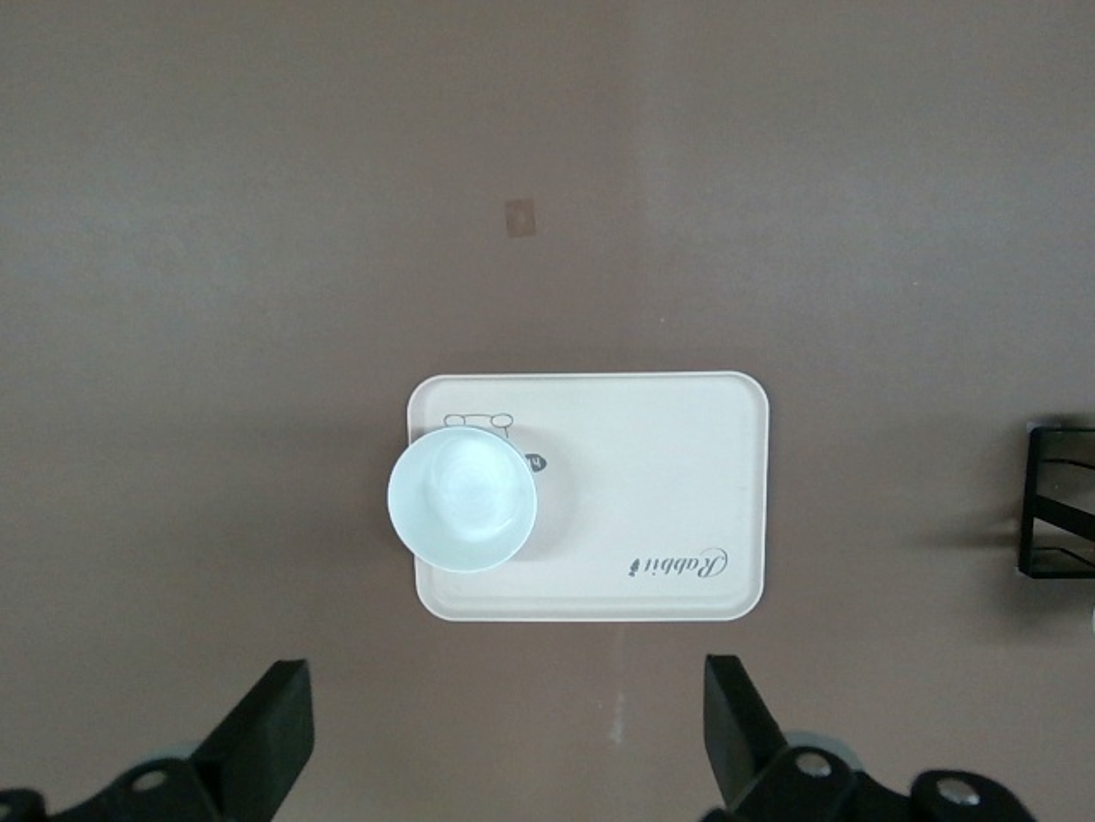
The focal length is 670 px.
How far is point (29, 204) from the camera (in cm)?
56.2
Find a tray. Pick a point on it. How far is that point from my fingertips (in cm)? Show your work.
Where the fingertips would meet: pixel (511, 669), depth ≈ 16.4 cm
Tray: pixel (647, 463), depth ≈ 57.2 cm
Ahead = object depth - fingertip depth = 57.2 - 16.4 = 40.8 cm
Right of the fingertips ≈ 9.2 cm
Down from the fingertips ≈ -2.4 cm
Total distance = sqrt(ahead^2 + right^2 + down^2) = sqrt(40.8^2 + 9.2^2 + (-2.4)^2) = 41.9 cm
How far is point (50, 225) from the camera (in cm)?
56.4
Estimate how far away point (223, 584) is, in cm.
60.6
